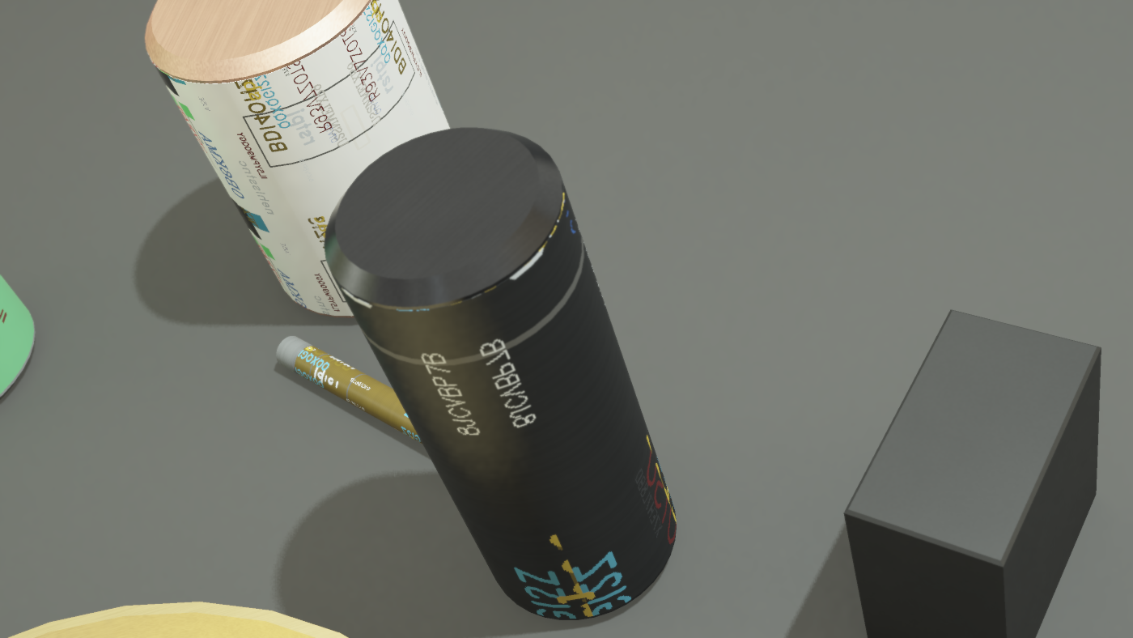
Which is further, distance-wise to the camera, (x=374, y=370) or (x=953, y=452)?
(x=374, y=370)

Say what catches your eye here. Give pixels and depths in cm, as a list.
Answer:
- can (294, 112): 41.3 cm

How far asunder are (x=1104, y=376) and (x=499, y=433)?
178 mm

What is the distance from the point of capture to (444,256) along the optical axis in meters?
0.292

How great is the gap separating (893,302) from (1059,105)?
96 mm

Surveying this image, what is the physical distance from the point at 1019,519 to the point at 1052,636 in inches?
2.42

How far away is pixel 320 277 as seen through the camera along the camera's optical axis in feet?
1.522

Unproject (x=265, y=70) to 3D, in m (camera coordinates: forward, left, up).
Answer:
(0.401, 0.084, 0.069)

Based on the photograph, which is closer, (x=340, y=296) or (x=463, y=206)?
(x=463, y=206)

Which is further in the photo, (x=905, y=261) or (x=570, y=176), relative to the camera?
(x=570, y=176)

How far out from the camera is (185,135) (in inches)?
22.66

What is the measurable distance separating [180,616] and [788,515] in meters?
0.161

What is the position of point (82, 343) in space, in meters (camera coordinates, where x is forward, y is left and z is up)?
(0.508, 0.170, -0.009)

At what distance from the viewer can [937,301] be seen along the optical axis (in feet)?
1.397

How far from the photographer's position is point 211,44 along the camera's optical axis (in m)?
0.410

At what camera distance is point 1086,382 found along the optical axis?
32.3 cm

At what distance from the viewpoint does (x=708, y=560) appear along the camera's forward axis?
387mm

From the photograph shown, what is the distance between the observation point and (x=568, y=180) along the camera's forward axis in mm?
501
